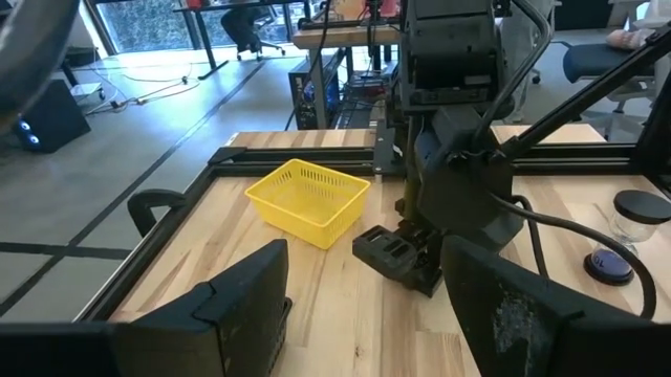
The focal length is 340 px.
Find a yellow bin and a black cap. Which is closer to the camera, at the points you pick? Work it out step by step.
Yellow bin: pixel (308, 198), depth: about 56.3 cm
Black cap: pixel (642, 205), depth: about 33.1 cm
Comparison: 33.1 < 56.3
Closer to the camera: black cap
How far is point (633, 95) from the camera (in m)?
1.868
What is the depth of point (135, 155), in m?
2.760
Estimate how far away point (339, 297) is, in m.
0.397
